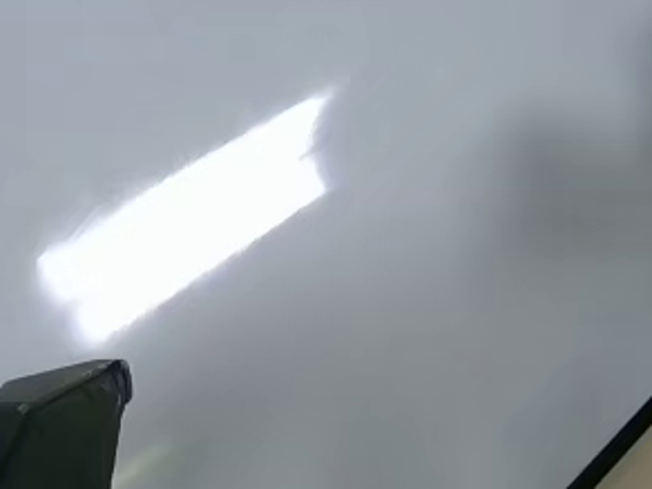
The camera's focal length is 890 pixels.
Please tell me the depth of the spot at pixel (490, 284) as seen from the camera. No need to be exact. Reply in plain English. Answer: I'd say 17 centimeters.
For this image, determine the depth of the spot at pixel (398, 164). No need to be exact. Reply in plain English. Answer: Somewhere near 17 centimeters.
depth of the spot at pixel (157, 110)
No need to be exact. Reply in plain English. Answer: Roughly 16 centimeters from the viewpoint.
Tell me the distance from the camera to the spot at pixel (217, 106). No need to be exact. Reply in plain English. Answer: 16 centimeters.
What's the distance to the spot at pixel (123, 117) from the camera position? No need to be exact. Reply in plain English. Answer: Somewhere near 16 centimeters.
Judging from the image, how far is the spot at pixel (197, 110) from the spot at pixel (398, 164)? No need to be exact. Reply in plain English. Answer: Close to 4 centimeters.
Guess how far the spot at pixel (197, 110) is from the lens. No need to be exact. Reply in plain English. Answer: 16 centimeters from the camera.
